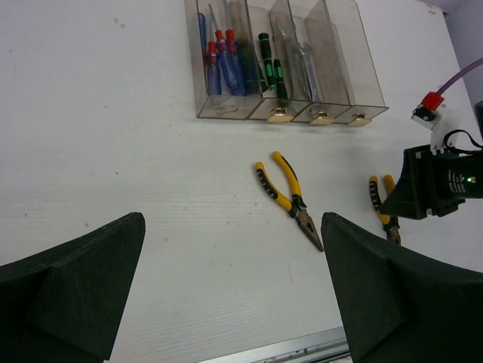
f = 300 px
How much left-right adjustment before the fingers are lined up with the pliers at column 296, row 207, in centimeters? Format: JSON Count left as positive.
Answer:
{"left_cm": -8.4}
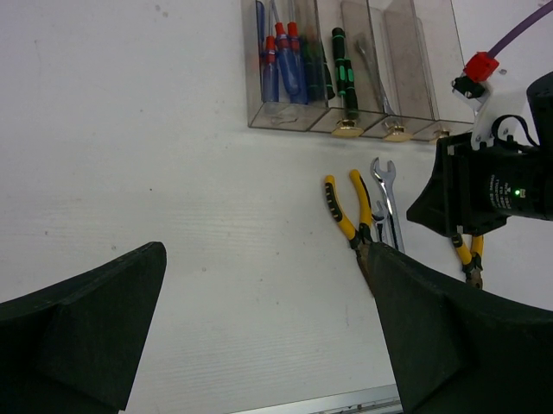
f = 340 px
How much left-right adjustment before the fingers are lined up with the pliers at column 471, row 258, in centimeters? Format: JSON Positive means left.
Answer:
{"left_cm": -27.7}
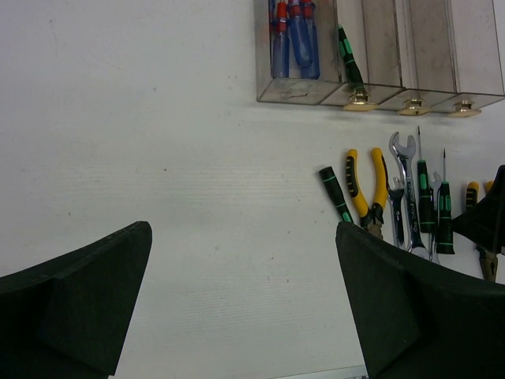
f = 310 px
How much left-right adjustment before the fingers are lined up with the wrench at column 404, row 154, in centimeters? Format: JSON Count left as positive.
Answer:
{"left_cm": -20.4}
